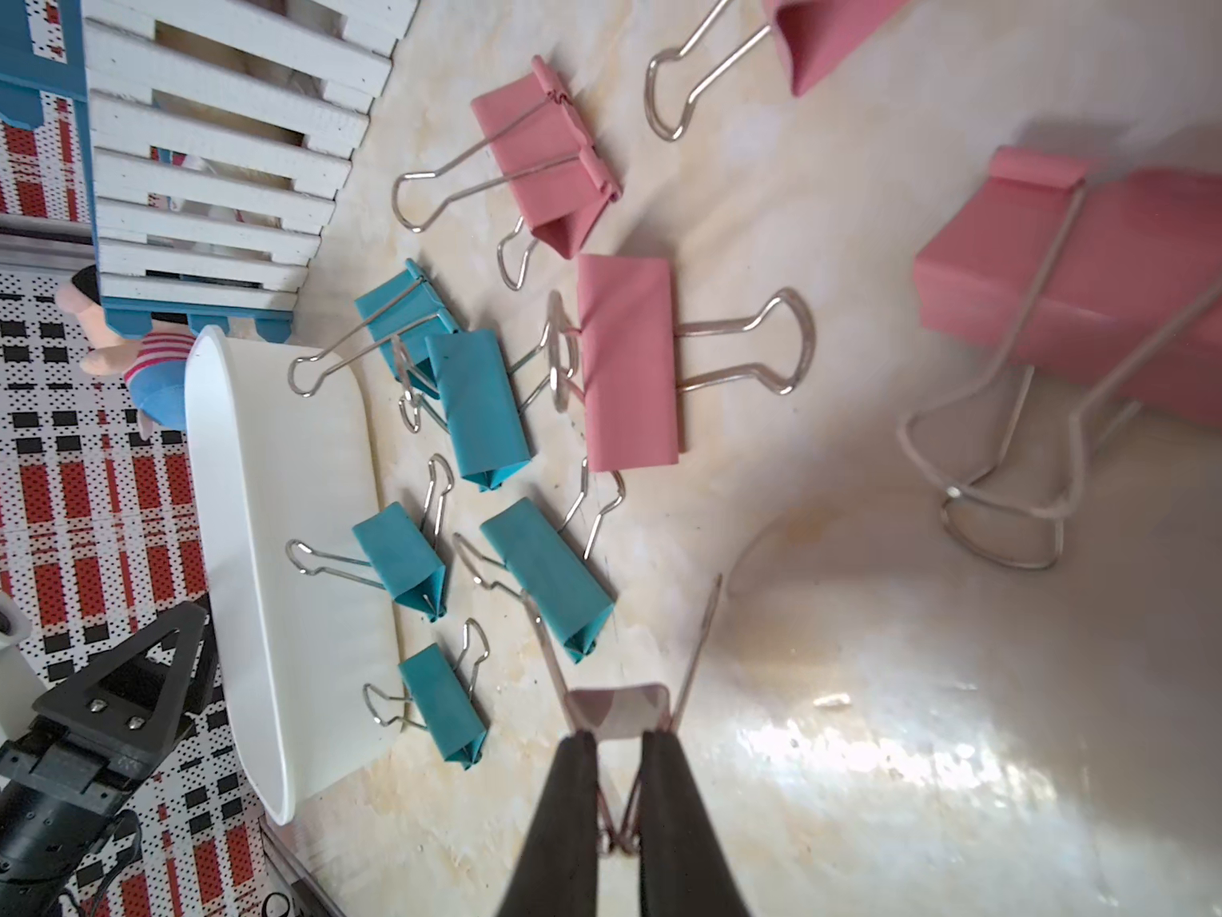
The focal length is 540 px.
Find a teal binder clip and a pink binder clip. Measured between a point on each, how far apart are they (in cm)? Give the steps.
Teal binder clip: at (445, 701), depth ≈ 24.5 cm
Pink binder clip: at (536, 131), depth ≈ 16.0 cm
Gap in the image plane ≈ 19.9 cm
Depth gap = 24.5 - 16.0 = 8.5 cm
Total distance = √(gap in the image plane² + depth gap²) = √(19.9² + 8.5²) = 21.6 cm
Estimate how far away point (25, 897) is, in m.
0.305
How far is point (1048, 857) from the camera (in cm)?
9.8
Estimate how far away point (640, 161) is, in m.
0.148
